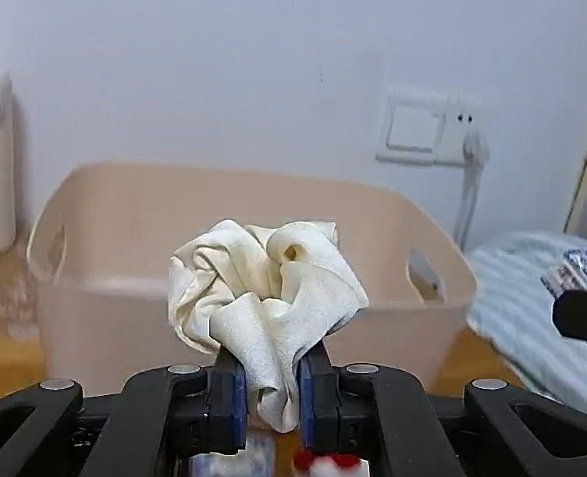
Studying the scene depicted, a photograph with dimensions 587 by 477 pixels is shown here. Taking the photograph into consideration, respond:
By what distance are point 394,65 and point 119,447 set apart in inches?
25.44

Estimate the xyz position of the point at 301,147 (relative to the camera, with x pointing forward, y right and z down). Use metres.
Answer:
(0.669, 0.010, -0.104)

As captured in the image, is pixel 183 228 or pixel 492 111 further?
pixel 492 111

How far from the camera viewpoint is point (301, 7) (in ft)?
1.94

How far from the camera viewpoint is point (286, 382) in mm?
126

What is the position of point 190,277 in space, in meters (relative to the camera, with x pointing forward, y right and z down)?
(0.148, -0.026, 0.010)

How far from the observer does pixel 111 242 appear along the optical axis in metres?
0.50

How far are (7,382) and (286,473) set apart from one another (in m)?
0.21

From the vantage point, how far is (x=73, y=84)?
0.54 m

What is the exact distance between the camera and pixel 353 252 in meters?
0.55

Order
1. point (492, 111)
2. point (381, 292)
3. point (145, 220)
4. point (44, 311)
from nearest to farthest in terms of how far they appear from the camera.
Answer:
point (44, 311) → point (145, 220) → point (381, 292) → point (492, 111)

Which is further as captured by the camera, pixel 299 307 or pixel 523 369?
pixel 523 369

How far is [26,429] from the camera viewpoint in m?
0.08

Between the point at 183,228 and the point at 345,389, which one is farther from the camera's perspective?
the point at 183,228

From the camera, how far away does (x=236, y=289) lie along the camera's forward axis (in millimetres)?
147

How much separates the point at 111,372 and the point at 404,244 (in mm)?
278

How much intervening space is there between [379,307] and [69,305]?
7.02 inches

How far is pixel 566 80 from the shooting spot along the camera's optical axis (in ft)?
2.52

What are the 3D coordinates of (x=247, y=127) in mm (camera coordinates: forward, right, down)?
(633, -51, -121)

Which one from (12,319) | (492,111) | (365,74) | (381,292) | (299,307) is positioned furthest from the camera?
(492,111)

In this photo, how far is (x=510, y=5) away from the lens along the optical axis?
2.222ft

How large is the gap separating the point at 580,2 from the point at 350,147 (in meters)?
0.41

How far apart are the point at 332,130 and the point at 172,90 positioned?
0.637ft
